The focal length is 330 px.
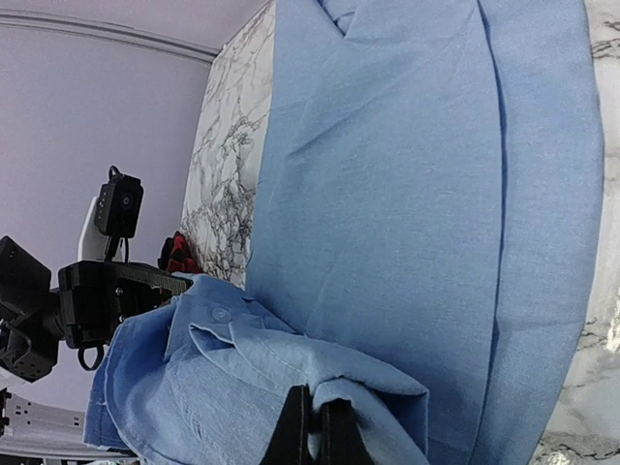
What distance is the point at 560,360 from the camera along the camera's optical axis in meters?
0.088

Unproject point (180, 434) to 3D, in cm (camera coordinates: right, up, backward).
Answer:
(-5.2, -8.7, -11.8)

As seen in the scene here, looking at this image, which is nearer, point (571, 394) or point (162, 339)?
point (571, 394)

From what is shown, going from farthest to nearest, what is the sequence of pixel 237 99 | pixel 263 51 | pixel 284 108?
1. pixel 237 99
2. pixel 263 51
3. pixel 284 108

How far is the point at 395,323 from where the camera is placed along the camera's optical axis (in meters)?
0.158

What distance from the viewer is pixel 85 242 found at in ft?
0.810

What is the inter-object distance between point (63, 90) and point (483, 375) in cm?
78.7

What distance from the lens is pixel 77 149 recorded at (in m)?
0.561

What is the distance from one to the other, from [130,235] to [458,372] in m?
0.269

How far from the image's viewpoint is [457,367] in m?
0.124

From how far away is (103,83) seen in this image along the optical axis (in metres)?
0.572

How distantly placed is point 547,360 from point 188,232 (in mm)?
570

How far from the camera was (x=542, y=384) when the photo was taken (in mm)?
92

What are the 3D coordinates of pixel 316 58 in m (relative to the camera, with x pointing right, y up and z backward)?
(0.010, 0.126, -0.225)

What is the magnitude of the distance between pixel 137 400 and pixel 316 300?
12.4 centimetres

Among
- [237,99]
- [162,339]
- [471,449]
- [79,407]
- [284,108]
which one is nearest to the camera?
[471,449]

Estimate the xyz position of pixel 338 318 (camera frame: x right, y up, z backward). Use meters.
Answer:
(0.022, -0.052, -0.192)

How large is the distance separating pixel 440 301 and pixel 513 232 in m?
0.046

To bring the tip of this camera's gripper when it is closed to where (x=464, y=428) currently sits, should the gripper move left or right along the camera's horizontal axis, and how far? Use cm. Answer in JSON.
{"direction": "right", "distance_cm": 6.8}

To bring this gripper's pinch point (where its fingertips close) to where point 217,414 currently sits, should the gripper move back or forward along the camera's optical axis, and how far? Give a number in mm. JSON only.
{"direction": "forward", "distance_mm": 25}

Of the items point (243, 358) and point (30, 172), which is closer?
point (243, 358)

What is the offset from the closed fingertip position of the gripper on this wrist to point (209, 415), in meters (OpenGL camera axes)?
(-0.039, -0.024, -0.026)

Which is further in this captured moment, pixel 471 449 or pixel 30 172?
pixel 30 172

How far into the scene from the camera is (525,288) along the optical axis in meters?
0.106

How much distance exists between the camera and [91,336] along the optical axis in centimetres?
21.7

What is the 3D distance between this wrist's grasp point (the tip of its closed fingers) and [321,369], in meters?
0.011

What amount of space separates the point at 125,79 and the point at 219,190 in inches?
16.03
